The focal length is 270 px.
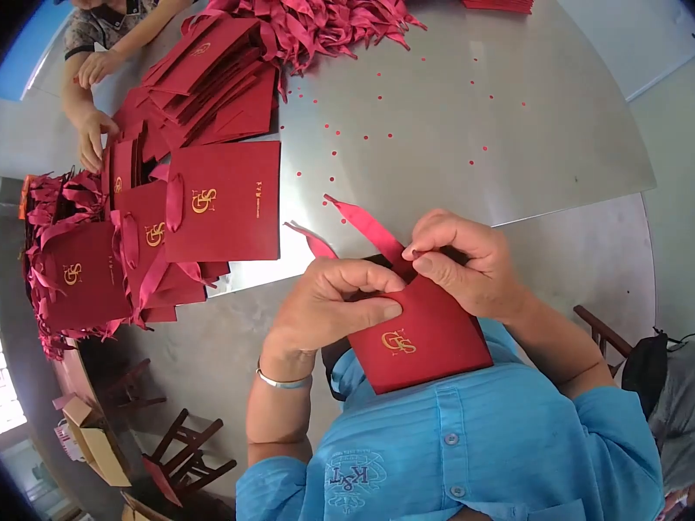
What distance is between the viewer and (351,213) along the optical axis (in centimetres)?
27.2

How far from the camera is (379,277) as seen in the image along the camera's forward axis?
203 mm

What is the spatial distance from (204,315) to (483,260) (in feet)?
4.38

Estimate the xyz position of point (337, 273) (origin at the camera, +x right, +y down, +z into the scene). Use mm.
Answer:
(-8, 10, 206)

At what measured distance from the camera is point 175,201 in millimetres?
252

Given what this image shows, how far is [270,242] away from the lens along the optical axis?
0.29 m

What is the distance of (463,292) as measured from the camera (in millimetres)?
193

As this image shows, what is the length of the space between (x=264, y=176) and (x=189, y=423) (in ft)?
5.91

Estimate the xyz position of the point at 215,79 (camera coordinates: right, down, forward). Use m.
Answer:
(-0.165, -0.222, 0.242)

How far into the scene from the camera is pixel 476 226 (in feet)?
0.59

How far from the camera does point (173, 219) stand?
0.830ft

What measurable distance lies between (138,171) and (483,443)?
0.54 meters

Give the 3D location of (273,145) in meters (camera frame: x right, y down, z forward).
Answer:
(-0.090, -0.137, 0.289)

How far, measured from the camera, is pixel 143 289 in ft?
0.83

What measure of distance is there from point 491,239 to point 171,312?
39.0cm

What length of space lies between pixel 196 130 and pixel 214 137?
0.03 meters

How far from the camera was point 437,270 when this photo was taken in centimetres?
19.1
